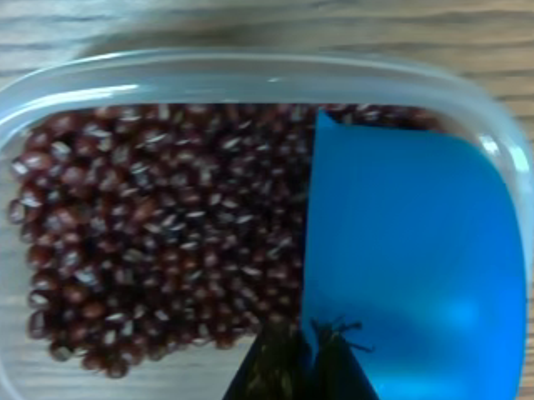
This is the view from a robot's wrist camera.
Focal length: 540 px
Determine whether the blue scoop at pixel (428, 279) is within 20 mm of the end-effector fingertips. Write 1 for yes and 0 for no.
0
